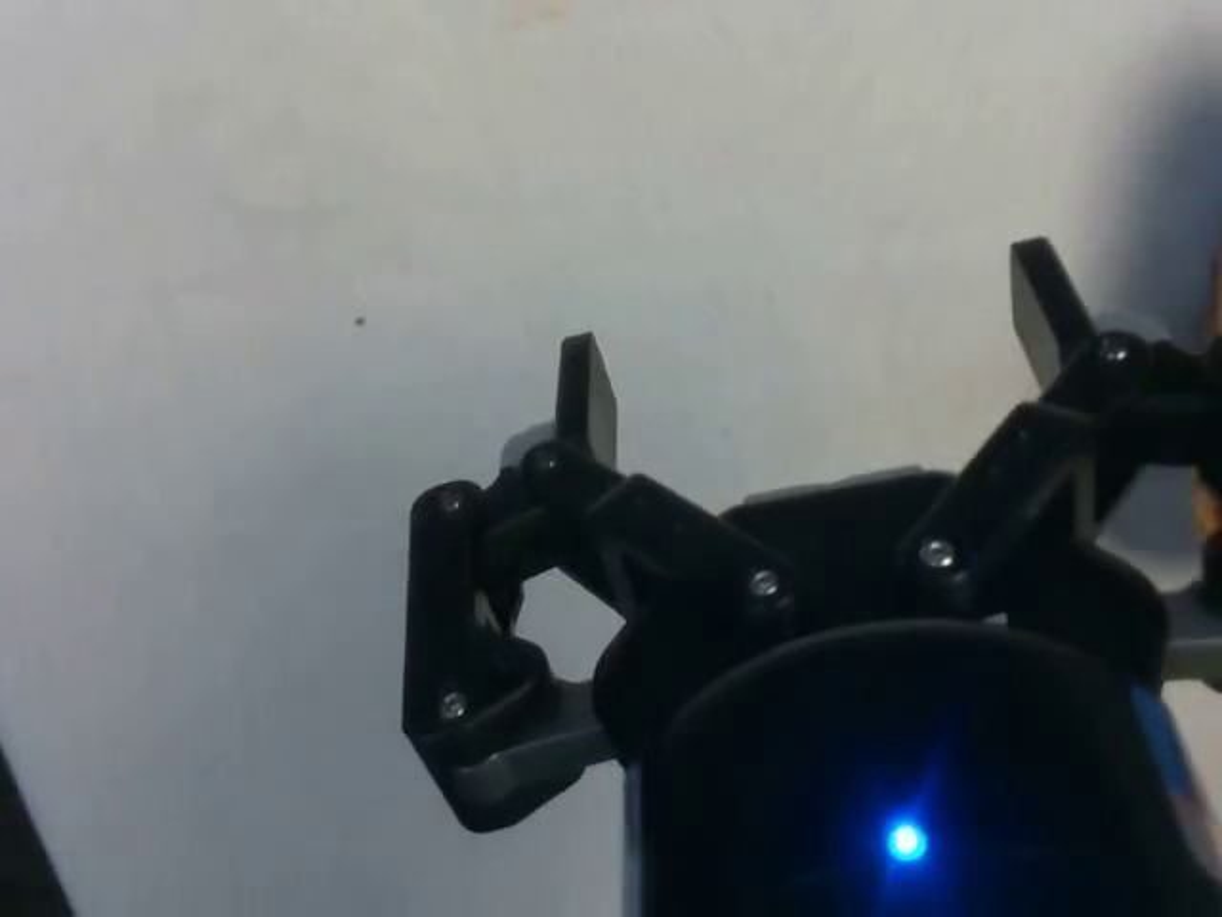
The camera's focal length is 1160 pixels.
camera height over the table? 397 millimeters
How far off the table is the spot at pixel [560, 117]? 0 millimeters
